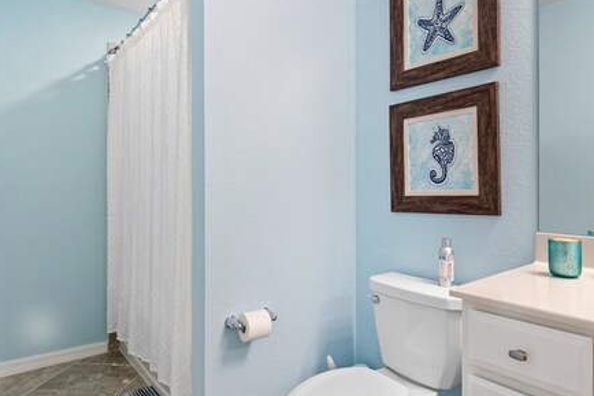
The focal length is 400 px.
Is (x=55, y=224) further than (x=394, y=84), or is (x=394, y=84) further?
(x=55, y=224)

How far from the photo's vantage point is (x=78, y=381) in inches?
91.9

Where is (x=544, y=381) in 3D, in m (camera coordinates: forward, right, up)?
(0.82, 0.53, -0.39)

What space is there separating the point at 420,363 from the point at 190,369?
970 mm

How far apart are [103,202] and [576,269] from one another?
2.74 m

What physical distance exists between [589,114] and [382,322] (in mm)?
973

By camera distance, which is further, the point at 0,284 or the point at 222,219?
the point at 0,284

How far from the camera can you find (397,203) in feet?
5.69

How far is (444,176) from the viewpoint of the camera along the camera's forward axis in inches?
61.8

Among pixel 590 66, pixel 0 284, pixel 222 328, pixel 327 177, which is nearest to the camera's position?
pixel 590 66

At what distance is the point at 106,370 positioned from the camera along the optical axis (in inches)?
98.1

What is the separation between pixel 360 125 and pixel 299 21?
539mm

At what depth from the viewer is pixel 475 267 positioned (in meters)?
1.47

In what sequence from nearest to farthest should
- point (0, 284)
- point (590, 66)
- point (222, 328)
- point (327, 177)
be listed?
point (590, 66), point (222, 328), point (327, 177), point (0, 284)

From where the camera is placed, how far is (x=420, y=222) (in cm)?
166

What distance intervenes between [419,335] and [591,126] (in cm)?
86

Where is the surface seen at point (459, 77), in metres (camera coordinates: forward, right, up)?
(1.52, 0.62, 0.45)

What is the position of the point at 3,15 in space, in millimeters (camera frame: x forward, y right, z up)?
(2492, -1779, 1097)

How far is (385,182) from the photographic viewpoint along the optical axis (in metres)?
1.82

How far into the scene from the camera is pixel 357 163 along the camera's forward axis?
195cm

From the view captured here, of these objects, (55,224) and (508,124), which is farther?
(55,224)

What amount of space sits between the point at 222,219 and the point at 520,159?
1081 millimetres

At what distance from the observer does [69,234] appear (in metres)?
2.67
